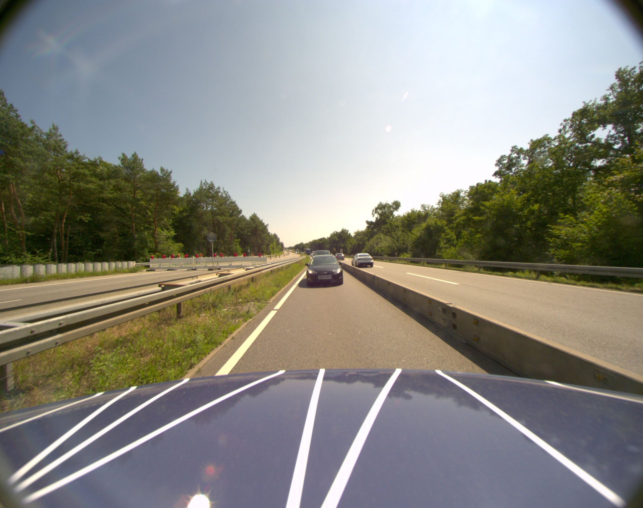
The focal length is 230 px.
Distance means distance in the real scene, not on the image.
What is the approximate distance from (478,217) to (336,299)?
20608 millimetres

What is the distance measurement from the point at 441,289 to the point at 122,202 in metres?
42.5

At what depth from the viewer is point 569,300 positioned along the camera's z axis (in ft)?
23.2

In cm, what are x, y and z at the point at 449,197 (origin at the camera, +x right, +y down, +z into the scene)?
(2702, -1252, 4799)

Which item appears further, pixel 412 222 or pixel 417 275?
pixel 412 222

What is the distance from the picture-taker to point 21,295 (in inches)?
325

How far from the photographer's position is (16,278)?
11.2 meters

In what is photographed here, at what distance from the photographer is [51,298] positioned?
7.50 m

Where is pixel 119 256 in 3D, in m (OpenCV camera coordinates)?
(-27.01, -0.01, 29.97)

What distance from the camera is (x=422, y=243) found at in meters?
30.3

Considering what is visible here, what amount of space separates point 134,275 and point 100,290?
851cm

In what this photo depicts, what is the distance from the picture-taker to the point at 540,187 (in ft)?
65.5

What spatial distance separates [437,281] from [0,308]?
16108 millimetres

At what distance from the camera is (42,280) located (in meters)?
11.5

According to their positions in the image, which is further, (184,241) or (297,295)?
(184,241)

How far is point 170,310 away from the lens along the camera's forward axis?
4011 millimetres

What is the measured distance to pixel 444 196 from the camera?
46.3 metres

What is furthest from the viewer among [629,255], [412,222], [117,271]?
[412,222]

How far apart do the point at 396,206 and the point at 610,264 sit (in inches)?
2426

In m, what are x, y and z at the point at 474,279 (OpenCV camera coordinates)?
(8.44, 1.26, 12.59)

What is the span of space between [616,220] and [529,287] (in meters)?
7.53

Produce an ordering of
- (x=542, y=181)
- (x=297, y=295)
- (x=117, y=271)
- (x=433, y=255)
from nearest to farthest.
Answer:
(x=297, y=295) < (x=117, y=271) < (x=542, y=181) < (x=433, y=255)

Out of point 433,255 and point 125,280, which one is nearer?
point 125,280
